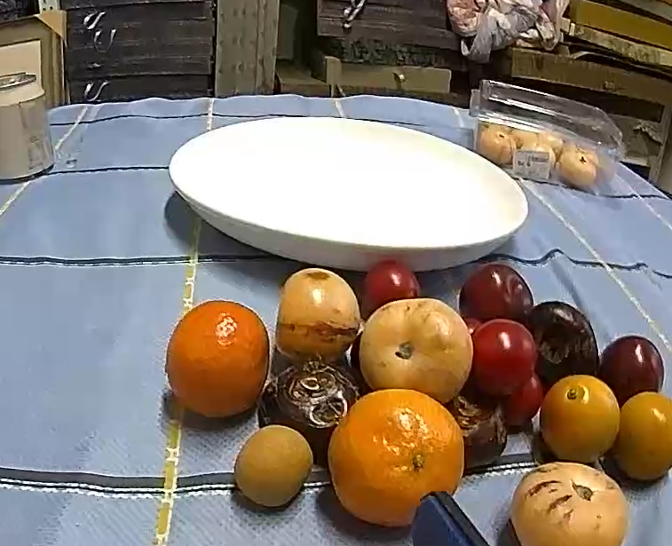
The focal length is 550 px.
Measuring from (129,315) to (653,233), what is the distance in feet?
1.572

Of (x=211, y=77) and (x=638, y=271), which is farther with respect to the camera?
(x=211, y=77)

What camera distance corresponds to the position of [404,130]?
1.625 feet

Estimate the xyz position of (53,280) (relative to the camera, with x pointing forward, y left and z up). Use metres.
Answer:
(0.293, 0.166, -0.002)

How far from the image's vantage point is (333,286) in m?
0.238

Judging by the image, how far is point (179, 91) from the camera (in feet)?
4.511

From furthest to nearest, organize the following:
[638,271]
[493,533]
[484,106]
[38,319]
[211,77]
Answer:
[211,77], [484,106], [638,271], [38,319], [493,533]

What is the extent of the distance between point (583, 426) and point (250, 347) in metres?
0.143

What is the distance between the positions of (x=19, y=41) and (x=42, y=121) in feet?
3.191

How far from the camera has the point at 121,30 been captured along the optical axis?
125.7cm

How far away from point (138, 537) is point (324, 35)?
1398 mm

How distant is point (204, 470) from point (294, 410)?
42mm

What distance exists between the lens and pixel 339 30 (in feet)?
4.445

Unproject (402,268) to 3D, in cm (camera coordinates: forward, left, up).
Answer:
(29.0, -3.6, 0.3)

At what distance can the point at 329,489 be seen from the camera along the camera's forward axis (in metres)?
0.196

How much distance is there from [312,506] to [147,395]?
0.090 m

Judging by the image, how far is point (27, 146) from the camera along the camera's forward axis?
0.414m

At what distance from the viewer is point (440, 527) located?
0.101 metres

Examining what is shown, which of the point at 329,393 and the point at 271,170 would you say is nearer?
the point at 329,393

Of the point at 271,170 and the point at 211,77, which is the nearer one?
the point at 271,170

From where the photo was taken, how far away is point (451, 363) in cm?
19.9

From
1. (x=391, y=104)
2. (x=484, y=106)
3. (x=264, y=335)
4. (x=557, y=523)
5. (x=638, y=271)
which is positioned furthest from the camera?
(x=391, y=104)

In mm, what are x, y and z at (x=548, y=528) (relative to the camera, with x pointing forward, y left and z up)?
(162, -77, -81)
